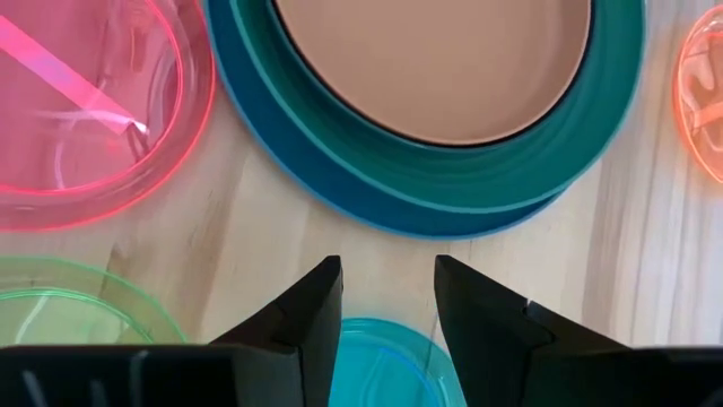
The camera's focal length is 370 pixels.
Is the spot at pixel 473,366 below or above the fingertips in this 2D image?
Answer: below
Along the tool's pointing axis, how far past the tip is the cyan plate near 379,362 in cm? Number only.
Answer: 7.2
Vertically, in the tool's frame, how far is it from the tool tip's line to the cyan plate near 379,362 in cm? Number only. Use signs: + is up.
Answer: -10.5
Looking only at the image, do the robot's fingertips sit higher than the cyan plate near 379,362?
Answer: yes
